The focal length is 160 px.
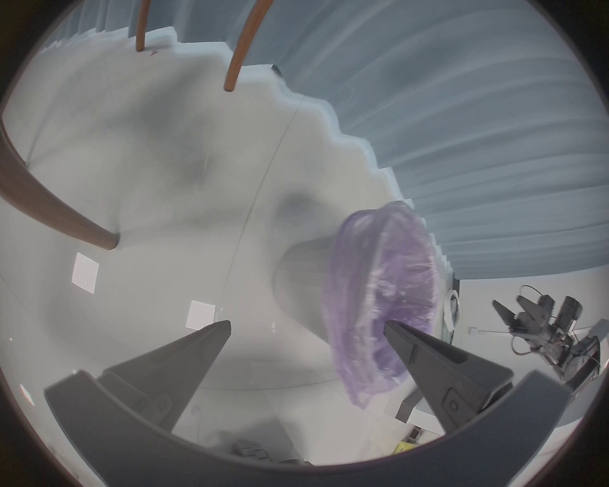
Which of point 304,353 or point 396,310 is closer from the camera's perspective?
point 396,310

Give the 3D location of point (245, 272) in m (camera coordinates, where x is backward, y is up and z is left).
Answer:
(-0.285, -0.051, 0.106)

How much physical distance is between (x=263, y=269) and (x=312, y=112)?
494 millimetres

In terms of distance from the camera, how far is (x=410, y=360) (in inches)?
2.37

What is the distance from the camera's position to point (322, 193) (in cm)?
41.0

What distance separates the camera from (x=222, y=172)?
0.882 ft

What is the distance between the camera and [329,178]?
0.428 meters

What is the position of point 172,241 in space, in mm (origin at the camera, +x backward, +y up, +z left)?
(-218, 4, 211)

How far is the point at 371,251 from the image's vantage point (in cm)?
12.8

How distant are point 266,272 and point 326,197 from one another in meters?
0.247

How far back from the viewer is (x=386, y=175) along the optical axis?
0.630 meters

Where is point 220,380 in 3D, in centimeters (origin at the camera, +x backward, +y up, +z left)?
(-23.6, -26.1, 16.0)

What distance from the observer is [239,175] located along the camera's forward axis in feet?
0.940

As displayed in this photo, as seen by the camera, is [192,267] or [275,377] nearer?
[192,267]

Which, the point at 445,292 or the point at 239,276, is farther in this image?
the point at 445,292

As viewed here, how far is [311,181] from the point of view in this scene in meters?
0.390

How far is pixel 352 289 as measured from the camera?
0.410 ft

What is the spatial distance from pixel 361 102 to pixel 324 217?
13.60 inches

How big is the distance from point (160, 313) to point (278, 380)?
11.21 inches

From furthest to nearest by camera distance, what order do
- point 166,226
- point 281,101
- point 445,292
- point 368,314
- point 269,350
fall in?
point 445,292 → point 281,101 → point 269,350 → point 166,226 → point 368,314

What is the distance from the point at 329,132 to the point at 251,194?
0.348 m

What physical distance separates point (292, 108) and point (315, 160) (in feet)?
0.600

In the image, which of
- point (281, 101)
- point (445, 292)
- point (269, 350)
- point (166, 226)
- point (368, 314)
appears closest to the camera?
point (368, 314)
